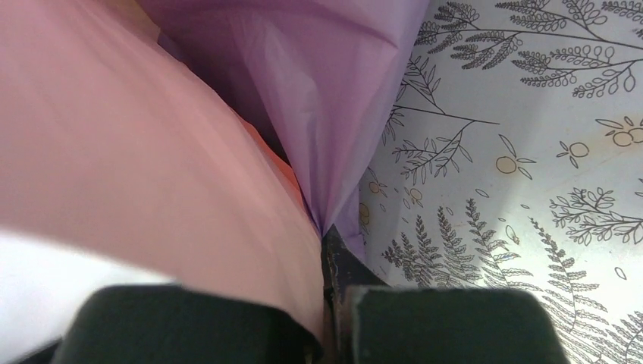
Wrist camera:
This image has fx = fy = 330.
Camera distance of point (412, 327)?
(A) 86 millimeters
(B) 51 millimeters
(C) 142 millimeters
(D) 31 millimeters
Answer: (D)
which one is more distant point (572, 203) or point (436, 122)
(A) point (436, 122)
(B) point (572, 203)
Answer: (A)
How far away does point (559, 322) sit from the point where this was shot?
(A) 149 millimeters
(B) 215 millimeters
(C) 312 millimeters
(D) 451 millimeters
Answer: (A)
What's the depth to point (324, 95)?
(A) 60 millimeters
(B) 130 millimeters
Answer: (B)
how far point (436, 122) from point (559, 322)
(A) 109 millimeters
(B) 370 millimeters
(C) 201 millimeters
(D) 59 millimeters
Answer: (A)
